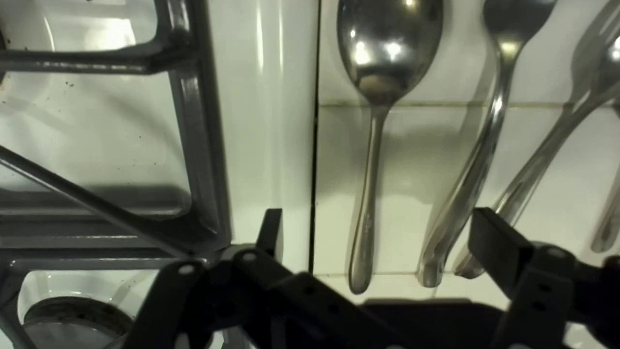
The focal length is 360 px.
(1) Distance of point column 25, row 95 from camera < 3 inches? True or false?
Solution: False.
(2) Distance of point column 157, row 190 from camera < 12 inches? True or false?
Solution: True.
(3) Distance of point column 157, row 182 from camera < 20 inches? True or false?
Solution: True.
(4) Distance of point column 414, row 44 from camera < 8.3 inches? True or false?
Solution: True.
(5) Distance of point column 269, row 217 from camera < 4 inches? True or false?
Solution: False.
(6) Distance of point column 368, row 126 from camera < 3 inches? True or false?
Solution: False.
